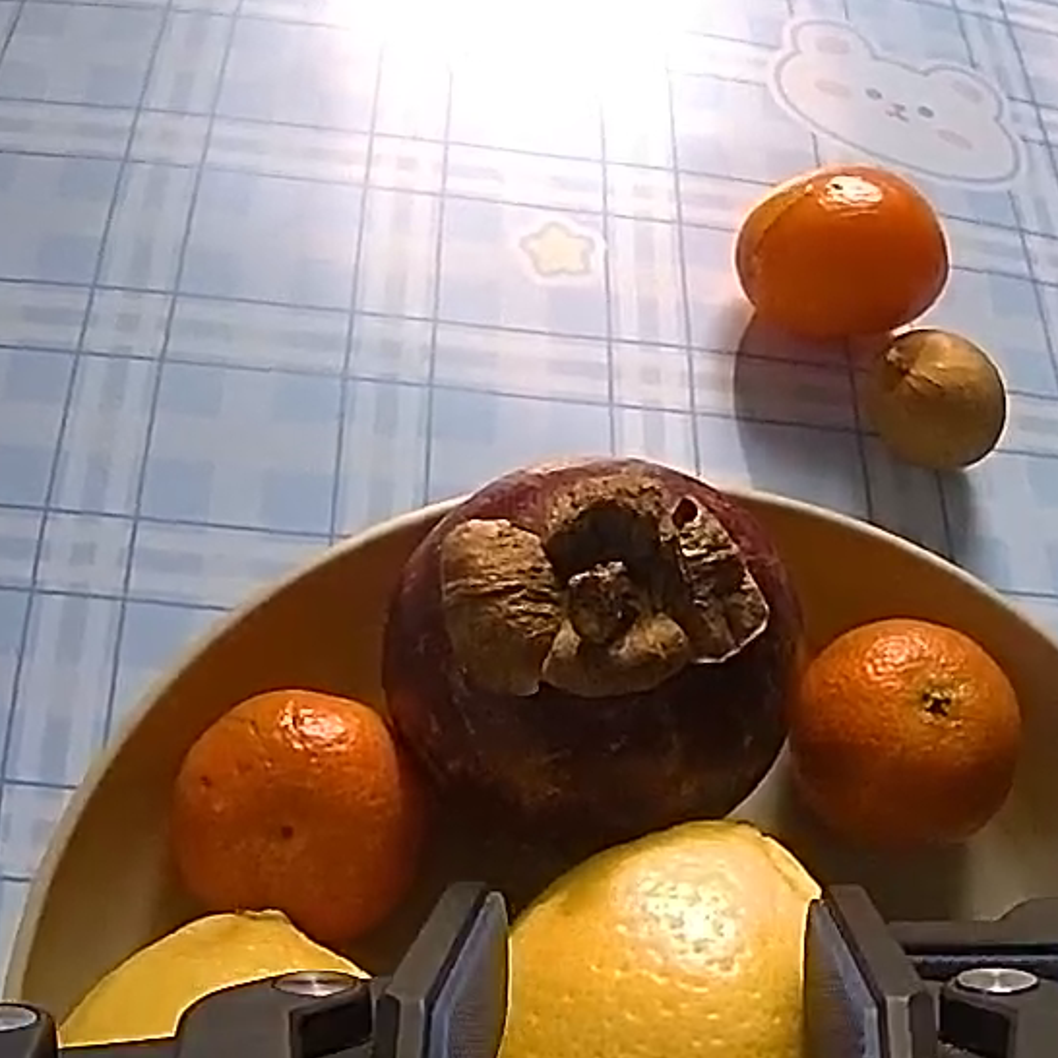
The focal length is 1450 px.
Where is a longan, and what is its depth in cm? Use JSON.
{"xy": [940, 400], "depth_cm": 26.7}
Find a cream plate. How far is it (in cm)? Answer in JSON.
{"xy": [210, 681], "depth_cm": 20.2}
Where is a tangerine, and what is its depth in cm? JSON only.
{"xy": [843, 254], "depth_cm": 27.4}
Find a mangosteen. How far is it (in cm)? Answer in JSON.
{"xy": [591, 652], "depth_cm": 18.2}
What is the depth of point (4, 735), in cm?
21.5
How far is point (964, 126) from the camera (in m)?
0.345
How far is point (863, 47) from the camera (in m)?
0.351
